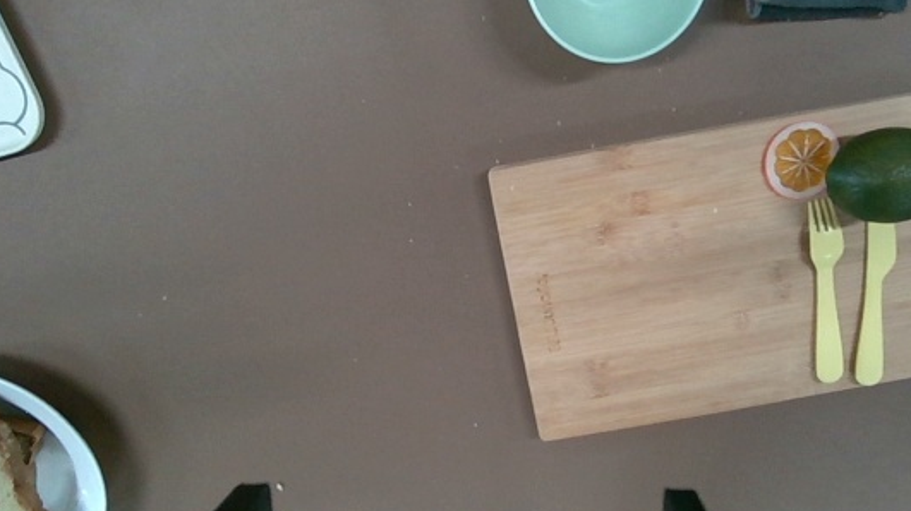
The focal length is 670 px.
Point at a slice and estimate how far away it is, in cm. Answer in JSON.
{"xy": [800, 150], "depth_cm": 49.0}
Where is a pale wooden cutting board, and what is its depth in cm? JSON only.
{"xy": [659, 270], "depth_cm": 52.2}
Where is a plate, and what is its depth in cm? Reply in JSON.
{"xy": [69, 474], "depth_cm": 56.8}
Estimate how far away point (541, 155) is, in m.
0.51
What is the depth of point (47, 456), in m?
0.56
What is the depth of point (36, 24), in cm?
47.1
